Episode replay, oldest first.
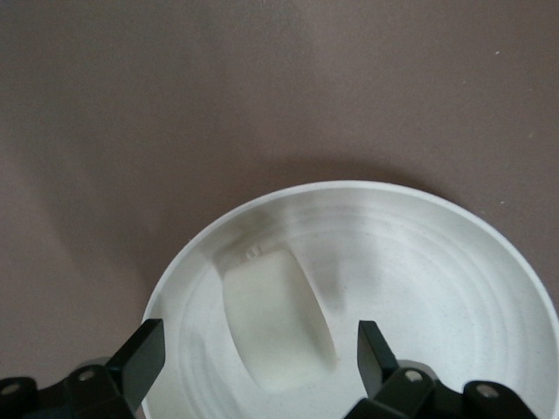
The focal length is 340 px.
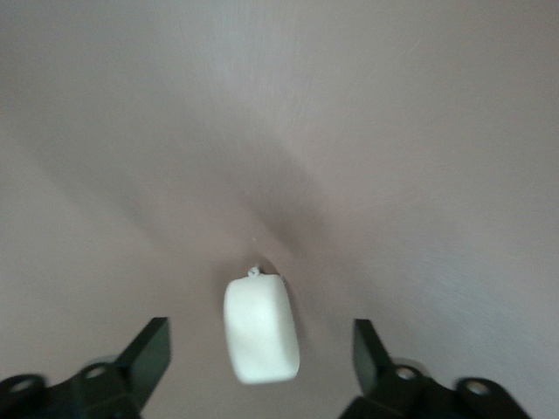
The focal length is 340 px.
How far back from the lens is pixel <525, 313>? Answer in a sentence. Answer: The camera depth at pixel <525, 313> is 216 mm.
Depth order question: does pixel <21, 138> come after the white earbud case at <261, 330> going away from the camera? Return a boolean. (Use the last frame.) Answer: True
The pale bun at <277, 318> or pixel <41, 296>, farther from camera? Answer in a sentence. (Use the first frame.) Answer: For the pale bun at <277, 318> versus pixel <41, 296>, the deeper object is pixel <41, 296>.
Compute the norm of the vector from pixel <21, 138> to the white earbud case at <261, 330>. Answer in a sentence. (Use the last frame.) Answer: The distance of pixel <21, 138> from the white earbud case at <261, 330> is about 209 mm.
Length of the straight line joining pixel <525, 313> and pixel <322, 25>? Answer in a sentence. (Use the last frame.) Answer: The vector from pixel <525, 313> to pixel <322, 25> has a length of 221 mm.
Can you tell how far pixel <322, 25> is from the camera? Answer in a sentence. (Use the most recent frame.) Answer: From where the picture was taken, pixel <322, 25> is about 201 mm away.
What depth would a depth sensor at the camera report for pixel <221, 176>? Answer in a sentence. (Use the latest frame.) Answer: The camera sees pixel <221, 176> at a depth of 222 mm.
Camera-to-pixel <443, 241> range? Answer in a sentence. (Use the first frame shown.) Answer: Pixel <443, 241> has a depth from the camera of 158 mm.
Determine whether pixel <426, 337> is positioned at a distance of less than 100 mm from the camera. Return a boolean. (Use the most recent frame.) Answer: False
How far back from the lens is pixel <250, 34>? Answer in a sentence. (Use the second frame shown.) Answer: The camera depth at pixel <250, 34> is 206 mm.
